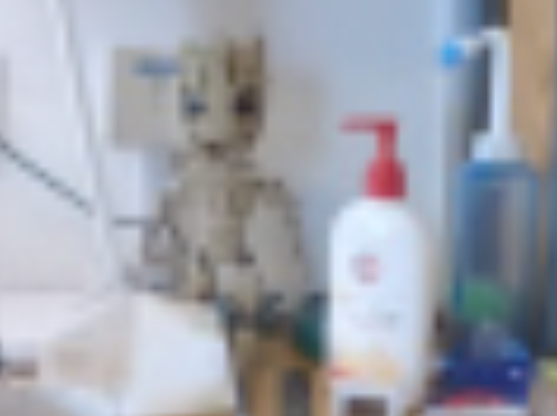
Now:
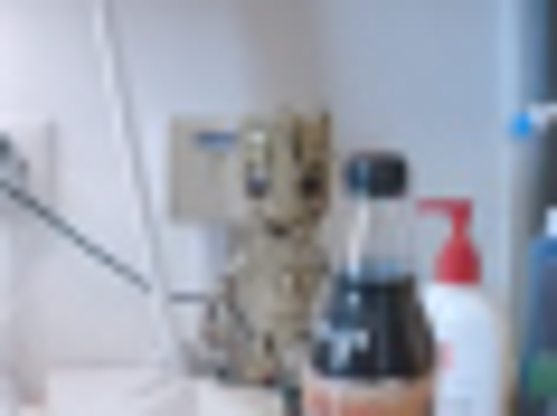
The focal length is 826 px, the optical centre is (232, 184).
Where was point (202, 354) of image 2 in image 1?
[143, 273]
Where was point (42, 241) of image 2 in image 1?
out of view
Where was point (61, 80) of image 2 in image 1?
[9, 12]
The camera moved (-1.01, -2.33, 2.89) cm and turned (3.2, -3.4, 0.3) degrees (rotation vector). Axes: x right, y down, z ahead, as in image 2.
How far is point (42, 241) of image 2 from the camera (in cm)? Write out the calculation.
In image 1: out of view, so can't triangulate
Depth ≈ 71.9 cm
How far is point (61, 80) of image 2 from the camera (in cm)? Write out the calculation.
In image 1: (9, 12)
Lens distortion: too large to triangulate
Depth ≈ 70.9 cm
